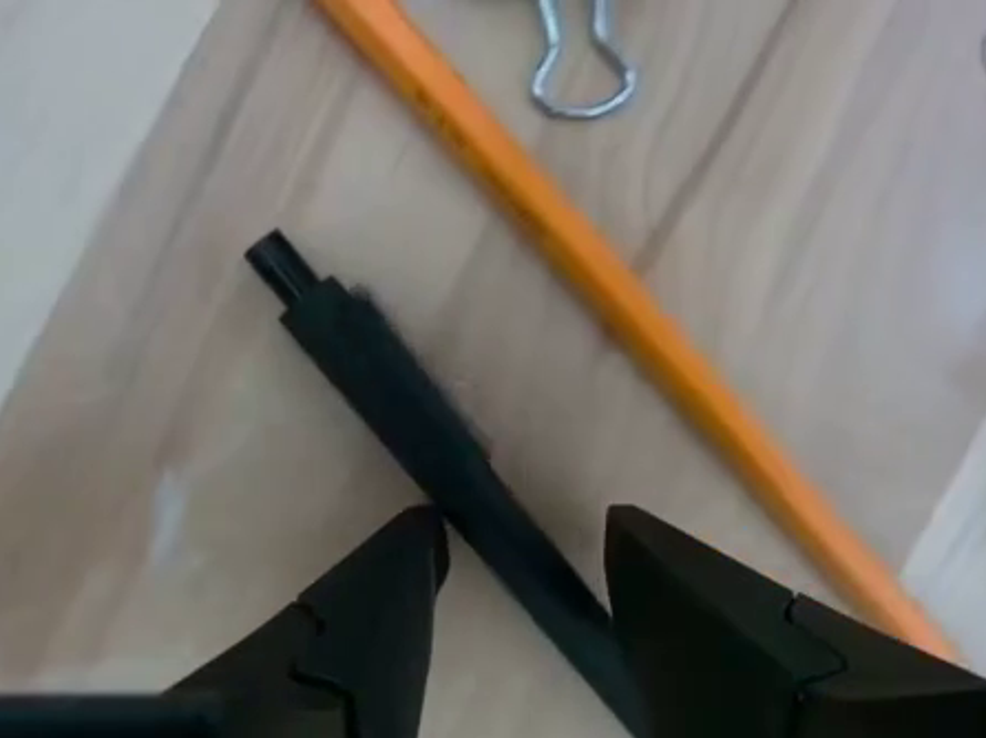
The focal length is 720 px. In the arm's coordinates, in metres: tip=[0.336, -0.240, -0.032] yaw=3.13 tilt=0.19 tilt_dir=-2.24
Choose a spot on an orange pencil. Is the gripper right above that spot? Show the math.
Orange pencil: pixel (615, 312)
Where the gripper would land: (509, 531)
Offset right in the image ≈ 0.016 m
Offset up in the image ≈ 0.032 m
Image right, in the arm's axes = (cos(yaw), sin(yaw)) = (cos(3.13), sin(3.13)) = (-1.000, 0.012)
Image up, in the arm's axes = (-sin(yaw), cos(yaw)) = (-0.012, -1.000)
Move = offset right · image right + offset up · image up = 0.016 · (-1.000, 0.012) + 0.032 · (-0.012, -1.000) = (-0.016, -0.032) m
Goal = tip + move = (0.336, -0.240) + (-0.016, -0.032) = (0.320, -0.272) m
Distance to move = √((-0.016)² + (-0.032)²) = 0.036 m
Lined up (within 0.02 m)? 0.036 ≥ 0.02, so no
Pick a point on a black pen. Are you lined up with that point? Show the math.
Black pen: pixel (438, 445)
Where the gripper would land: (509, 531)
Offset right in the image ≈ -0.011 m
Offset up in the image ≈ 0.015 m
Image right, in the arm's axes = (cos(yaw), sin(yaw)) = (cos(3.13), sin(3.13)) = (-1.000, 0.012)
Image up, in the arm's axes = (-sin(yaw), cos(yaw)) = (-0.012, -1.000)
Move = offset right · image right + offset up · image up = -0.011 · (-1.000, 0.012) + 0.015 · (-0.012, -1.000) = (0.011, -0.015) m
Goal = tip + move = (0.336, -0.240) + (0.011, -0.015) = (0.347, -0.255) m
Distance to move = √(0.011² + (-0.015)²) = 0.019 m
Lined up (within 0.02 m)? 0.019 < 0.02, so yes
